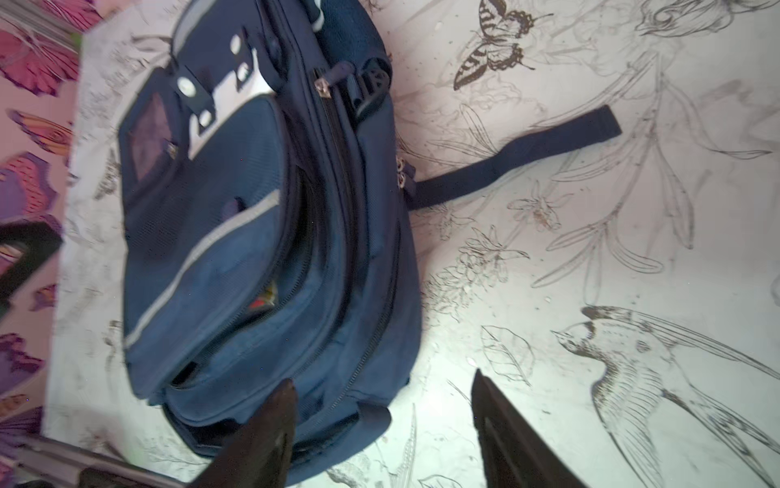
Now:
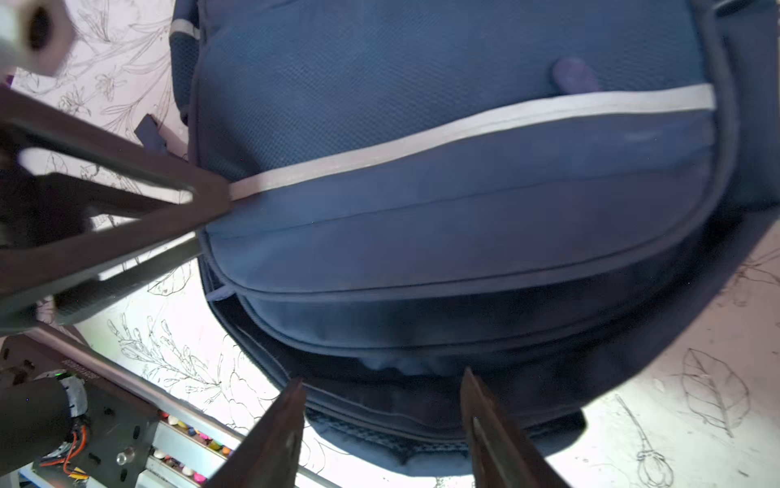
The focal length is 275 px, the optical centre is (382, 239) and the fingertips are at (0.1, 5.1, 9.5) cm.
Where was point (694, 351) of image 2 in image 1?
[486, 327]
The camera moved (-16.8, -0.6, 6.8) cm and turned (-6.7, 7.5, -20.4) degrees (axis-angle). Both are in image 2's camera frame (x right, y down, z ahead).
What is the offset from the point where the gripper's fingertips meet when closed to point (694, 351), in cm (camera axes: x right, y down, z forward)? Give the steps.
Match in image 1: (486, 327)
Lens distortion: small
Without the rotation = (486, 327) rotated by (6.7, -7.5, 20.4) degrees = (416, 313)
Shift in x = 416 − 694 = -278 px
Pixels from centre = 416 − 382 = 34 px
Depth = (focal length × move right − pixels from centre × move ahead) ÷ shift = (275 × (-16.8) − 34 × 6.8) ÷ (-278) = (-4620 − 231.2) ÷ (-278) = -4851.2 ÷ (-278) = 17.5 cm
Right of the camera ≈ 19.9 cm
Down from the camera ≈ 6.6 cm
Offset = (right, down, depth) − fingertips = (19.9, 6.6, 17.5) − (0.1, 5.1, 9.5) = (19.8, 1.5, 8.0) cm
Between the fingers? no
